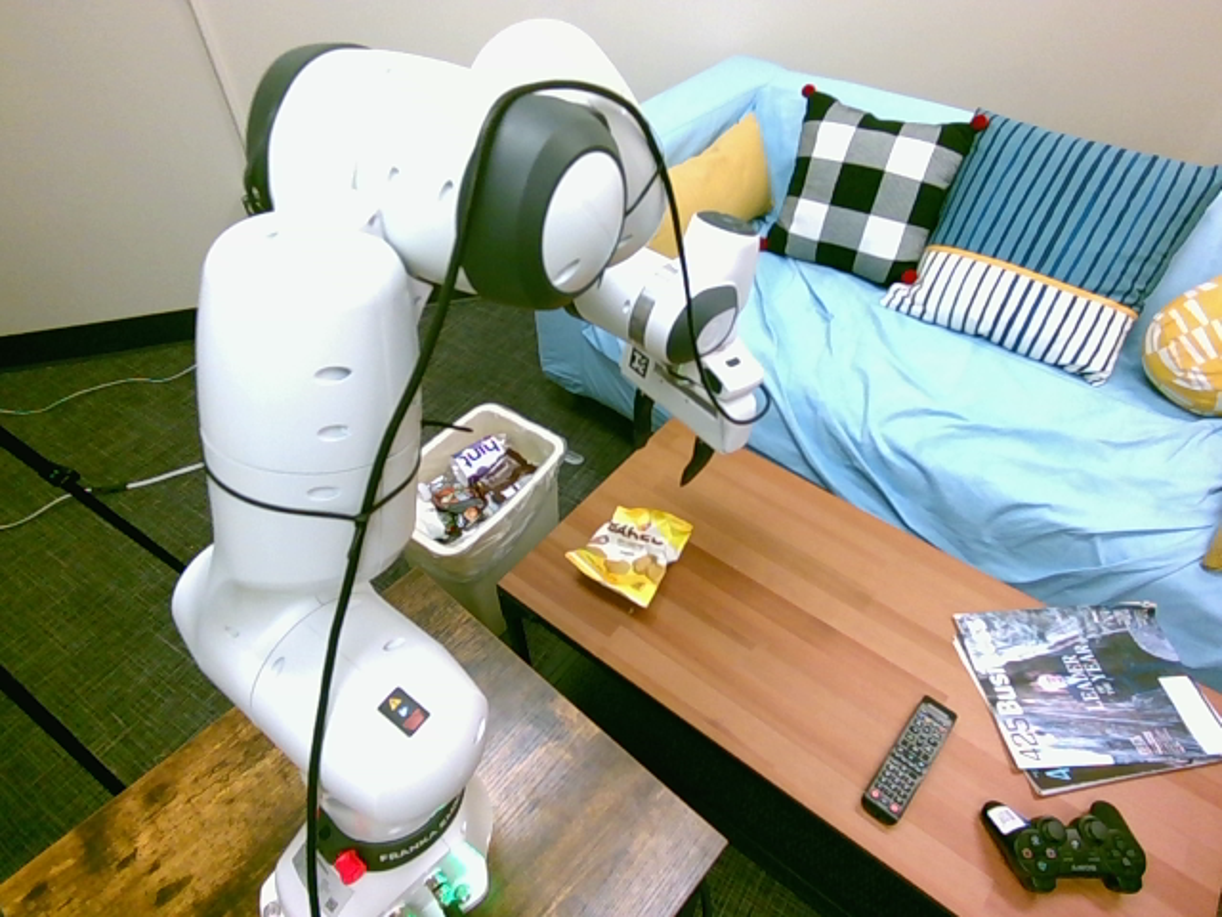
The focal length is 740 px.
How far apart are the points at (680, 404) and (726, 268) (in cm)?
20.3
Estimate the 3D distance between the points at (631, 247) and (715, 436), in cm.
37.7
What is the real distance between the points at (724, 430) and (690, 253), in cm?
21.6
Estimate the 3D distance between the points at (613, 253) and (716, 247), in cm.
23.9
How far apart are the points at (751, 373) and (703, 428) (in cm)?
9.2
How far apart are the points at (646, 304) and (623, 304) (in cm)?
2.6
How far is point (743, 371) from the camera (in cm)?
83.8
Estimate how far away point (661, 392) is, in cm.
92.7
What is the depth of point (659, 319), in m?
0.721
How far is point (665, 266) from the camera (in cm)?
73.6
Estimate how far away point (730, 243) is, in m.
0.747
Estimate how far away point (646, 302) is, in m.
0.726
